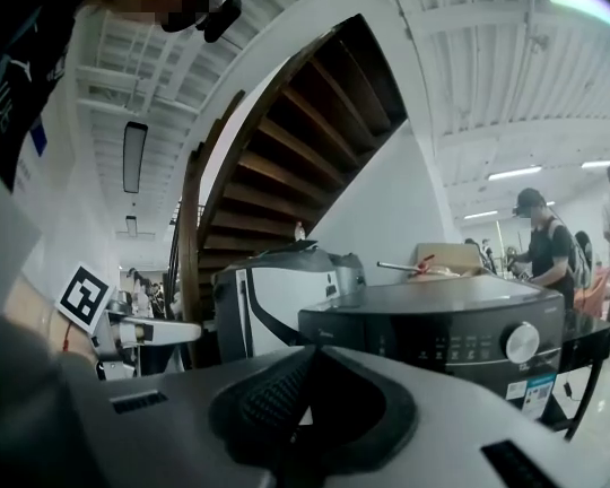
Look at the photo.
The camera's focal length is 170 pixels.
I want to know how far the point at x=462, y=166 is from the camera. I need it in m.
Answer:
2.48 m
how far away is the point at x=232, y=165 from the camera in this shot
I need it in m.
Answer:
1.16 m
Now determine: the point at x=188, y=252 or the point at x=324, y=240, which is farther from the camera?
Answer:
The point at x=324, y=240
Along the viewing direction, how far away is the point at x=324, y=111? I need it in m.
Answer:
1.28 m
